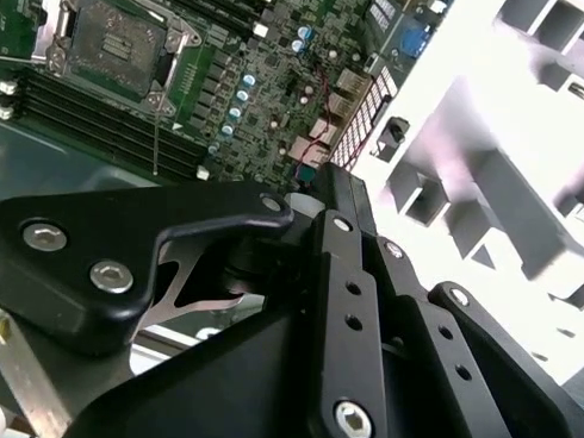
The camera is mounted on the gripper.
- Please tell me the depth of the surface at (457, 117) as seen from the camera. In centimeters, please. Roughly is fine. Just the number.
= 36
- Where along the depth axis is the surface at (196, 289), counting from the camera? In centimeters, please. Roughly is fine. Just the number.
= 11
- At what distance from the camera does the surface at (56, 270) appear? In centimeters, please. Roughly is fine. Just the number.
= 7
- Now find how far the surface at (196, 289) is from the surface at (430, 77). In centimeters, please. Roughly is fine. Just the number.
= 13
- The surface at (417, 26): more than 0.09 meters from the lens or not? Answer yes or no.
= Yes.
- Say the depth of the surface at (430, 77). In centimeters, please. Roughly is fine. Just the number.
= 18
